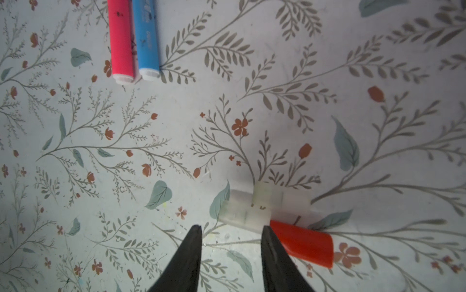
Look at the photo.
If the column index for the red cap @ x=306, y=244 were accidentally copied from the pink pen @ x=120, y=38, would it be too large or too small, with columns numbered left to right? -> Too small.
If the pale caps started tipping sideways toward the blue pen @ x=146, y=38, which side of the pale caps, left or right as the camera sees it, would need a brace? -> Left.
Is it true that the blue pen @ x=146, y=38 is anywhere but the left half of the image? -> No.
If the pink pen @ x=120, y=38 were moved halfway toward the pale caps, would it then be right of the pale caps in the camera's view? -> No.
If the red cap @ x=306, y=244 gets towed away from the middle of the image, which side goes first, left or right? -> Right.
